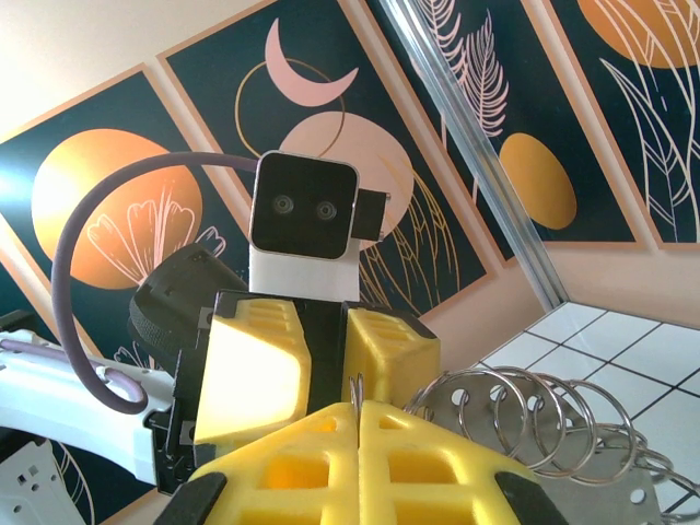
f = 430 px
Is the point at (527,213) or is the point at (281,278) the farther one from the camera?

the point at (527,213)

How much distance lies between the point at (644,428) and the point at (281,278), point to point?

46.5 cm

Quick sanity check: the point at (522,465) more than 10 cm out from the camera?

no

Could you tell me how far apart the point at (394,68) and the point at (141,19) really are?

42.6 cm

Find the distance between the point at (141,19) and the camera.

69.1 cm

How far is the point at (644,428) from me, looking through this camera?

45.5 cm

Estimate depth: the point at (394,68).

77.1 cm

